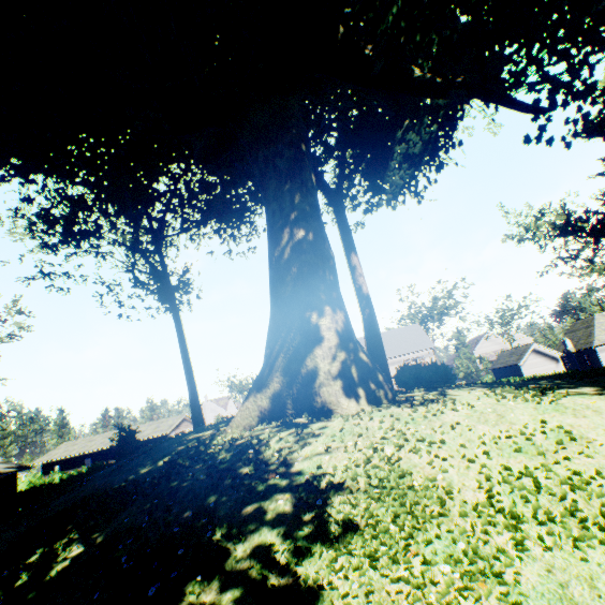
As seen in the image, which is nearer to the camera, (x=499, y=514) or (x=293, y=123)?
(x=499, y=514)

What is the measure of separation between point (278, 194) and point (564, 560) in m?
9.43

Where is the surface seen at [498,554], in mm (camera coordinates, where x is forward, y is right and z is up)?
(3265, 1888, -2430)

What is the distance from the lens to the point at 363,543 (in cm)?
393

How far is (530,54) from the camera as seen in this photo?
1024 cm

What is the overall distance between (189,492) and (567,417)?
7.03 meters

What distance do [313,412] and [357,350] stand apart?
2050mm

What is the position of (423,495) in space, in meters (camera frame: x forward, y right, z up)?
(4.30, 1.53, -2.45)

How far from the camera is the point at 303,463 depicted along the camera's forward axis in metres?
6.06

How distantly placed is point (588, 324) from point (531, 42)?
5745 centimetres

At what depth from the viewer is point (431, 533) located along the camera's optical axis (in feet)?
12.2

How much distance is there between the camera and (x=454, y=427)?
6.11 metres

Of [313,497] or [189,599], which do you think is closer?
[189,599]

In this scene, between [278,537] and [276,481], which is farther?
[276,481]

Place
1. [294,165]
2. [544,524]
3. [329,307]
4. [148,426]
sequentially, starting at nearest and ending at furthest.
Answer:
1. [544,524]
2. [329,307]
3. [294,165]
4. [148,426]

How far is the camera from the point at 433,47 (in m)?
12.6

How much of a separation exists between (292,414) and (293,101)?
372 inches

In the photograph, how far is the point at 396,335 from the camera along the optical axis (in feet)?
165

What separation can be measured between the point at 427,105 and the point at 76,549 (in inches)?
720

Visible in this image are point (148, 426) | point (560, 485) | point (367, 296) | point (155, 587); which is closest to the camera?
point (560, 485)

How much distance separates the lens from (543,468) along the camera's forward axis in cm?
457

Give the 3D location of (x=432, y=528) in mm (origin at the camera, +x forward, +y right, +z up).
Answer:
(3754, 1447, -2512)

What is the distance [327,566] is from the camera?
375 cm
